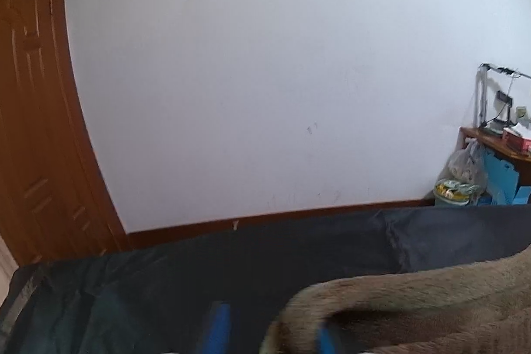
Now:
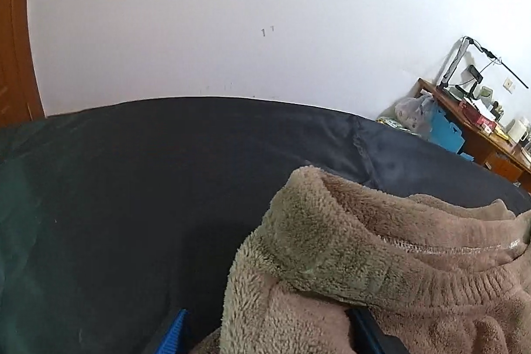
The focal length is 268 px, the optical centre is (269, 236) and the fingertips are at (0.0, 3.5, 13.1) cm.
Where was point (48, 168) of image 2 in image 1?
[139, 294]
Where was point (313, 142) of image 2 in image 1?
[347, 247]
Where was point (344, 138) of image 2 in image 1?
[377, 235]
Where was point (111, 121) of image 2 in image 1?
[189, 253]
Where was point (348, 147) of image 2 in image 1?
[381, 243]
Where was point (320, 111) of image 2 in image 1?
[353, 215]
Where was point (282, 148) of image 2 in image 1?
[320, 260]
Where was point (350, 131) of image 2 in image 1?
[382, 227]
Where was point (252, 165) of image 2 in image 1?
[297, 279]
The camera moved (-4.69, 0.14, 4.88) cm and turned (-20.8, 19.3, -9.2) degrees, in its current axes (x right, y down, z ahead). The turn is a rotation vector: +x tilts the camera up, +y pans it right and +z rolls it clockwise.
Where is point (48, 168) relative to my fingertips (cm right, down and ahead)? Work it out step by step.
In image 1: (139, 294)
Lens distortion: too large to triangulate
Estimated depth ≈ 16.9 cm
Right of the camera ≈ -19.5 cm
Down from the camera ≈ -5.9 cm
From the fingertips = (right, down, depth) - fingertips = (-19.5, -5.9, 16.9) - (0.0, 3.5, 13.1) = (-19.5, -9.4, 3.8) cm
Would the fingertips close on that exact spot? no
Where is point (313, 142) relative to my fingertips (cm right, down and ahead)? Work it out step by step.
In image 1: (347, 247)
Lens distortion: small
With the camera's turn undone = (347, 247) rotated by (20.8, -19.3, 9.2) degrees = (261, 153)
Disparity in x = 261 - 313 = -52 px
Pixels from centre = 261 - 269 = -8 px
Depth = (focal length × move right - pixels from centre × move ahead) / disparity = (268 × (-4.69) - (-8) × 4.88) / (-52) = (-1256.92 - (-39.04)) / (-52) = -1217.88 / (-52) = 23.4 cm
Right of the camera ≈ 4.1 cm
Down from the camera ≈ -8.7 cm
From the fingertips = (right, down, depth) - fingertips = (4.1, -8.7, 23.4) - (0.0, 3.5, 13.1) = (4.1, -12.2, 10.3) cm
Would the fingertips close on that exact spot? no
